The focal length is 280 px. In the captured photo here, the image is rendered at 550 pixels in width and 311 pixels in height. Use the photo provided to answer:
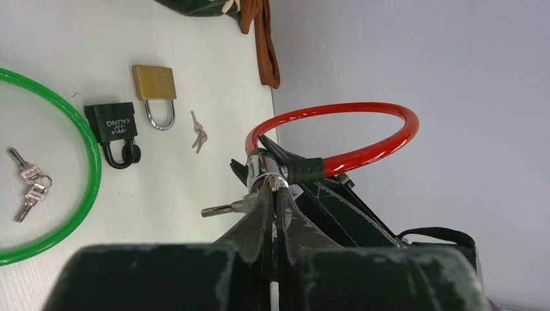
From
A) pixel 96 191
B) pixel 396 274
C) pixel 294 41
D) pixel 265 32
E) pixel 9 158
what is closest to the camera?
pixel 396 274

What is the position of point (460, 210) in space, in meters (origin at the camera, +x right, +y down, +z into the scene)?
(0.453, 0.135, 0.694)

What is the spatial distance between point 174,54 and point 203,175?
0.725 ft

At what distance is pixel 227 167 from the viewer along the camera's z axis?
59.9cm

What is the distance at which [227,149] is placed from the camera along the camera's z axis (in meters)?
0.601

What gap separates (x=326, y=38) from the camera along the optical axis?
0.767 metres

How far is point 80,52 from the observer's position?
0.348 metres

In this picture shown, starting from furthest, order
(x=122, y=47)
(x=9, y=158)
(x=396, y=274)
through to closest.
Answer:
(x=122, y=47), (x=9, y=158), (x=396, y=274)

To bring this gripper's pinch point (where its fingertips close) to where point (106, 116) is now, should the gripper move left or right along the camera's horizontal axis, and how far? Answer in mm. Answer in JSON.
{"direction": "left", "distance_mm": 215}

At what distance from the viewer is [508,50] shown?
60.1 centimetres

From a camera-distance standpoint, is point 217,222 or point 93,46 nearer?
point 93,46

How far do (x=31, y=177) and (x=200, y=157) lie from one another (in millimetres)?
260

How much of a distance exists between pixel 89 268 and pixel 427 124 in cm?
77.5

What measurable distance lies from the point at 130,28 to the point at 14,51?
0.153 m

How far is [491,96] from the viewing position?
2.058 feet

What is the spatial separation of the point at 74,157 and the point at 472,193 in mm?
801

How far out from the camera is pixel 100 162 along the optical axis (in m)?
0.352

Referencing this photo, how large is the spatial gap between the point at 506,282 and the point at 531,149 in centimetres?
33.1

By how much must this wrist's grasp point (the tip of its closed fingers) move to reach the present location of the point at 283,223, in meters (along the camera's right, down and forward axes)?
(0.003, 0.004, -0.055)

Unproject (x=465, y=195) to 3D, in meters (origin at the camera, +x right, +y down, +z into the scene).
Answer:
(0.458, 0.098, 0.685)

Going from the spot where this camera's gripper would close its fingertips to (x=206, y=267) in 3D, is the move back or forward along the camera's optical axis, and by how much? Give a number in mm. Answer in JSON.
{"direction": "back", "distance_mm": 116}

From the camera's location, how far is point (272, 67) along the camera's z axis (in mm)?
770

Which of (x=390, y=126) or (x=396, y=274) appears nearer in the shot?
(x=396, y=274)

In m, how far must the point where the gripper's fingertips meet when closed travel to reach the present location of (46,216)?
0.309

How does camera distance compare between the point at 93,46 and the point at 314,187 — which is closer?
the point at 314,187

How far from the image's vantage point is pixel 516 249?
0.660 metres

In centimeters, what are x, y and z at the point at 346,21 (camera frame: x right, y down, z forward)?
(17.6, -35.7, 73.8)
